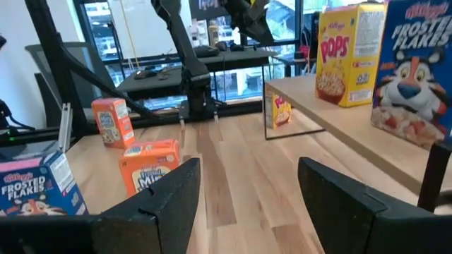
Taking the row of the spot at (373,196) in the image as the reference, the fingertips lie above it.
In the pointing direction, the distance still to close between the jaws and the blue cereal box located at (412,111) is 0.096 metres.
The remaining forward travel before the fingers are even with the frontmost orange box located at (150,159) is 0.163 metres.
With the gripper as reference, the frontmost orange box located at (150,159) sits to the left.
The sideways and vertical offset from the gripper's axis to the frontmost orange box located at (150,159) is 0.114 metres left and 0.085 metres down.
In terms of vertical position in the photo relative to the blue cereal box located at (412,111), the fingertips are further down.
